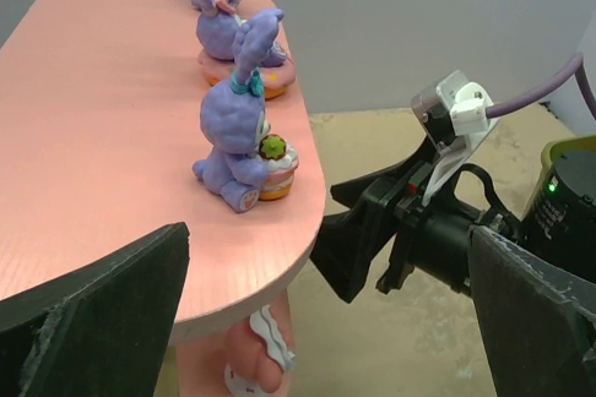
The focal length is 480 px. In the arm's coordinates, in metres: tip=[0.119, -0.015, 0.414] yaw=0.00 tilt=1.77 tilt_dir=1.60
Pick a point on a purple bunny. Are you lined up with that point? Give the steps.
Purple bunny: at (234, 173)
Going straight down, the gripper lands at: (307, 336)
Offset right in the picture ≈ -0.039 m
Offset up in the picture ≈ 0.062 m
Picture right, in the arm's axes = (cos(yaw), sin(yaw)) = (cos(0.00), sin(0.00)) = (1.000, 0.000)
Picture up, in the arm's axes = (-sin(yaw), cos(yaw)) = (0.000, 1.000)
Move = offset right × picture right + offset up × picture up = -0.039 × (1.000, 0.000) + 0.062 × (0.000, 1.000) = (-0.039, 0.062) m
New position = tip + move = (0.119, -0.015) + (-0.039, 0.062) = (0.080, 0.047) m
Distance to move = √((-0.039)² + 0.062²) = 0.073 m
Lined up (within 0.02 m)? 0.073 ≥ 0.02, so no
